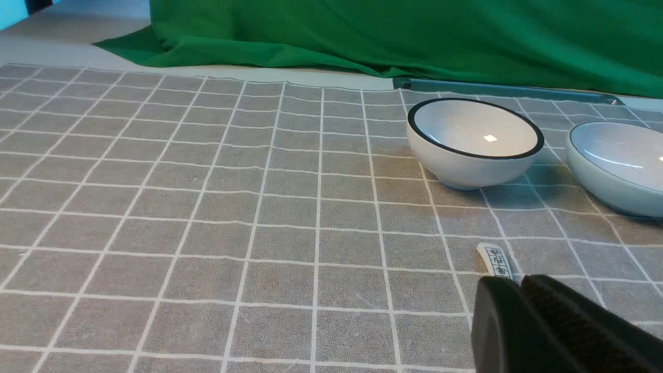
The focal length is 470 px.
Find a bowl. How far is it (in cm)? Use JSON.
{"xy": [475, 141], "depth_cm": 43.7}
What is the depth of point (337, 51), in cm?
61.3
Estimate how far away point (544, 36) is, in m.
0.600
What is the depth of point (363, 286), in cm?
31.1
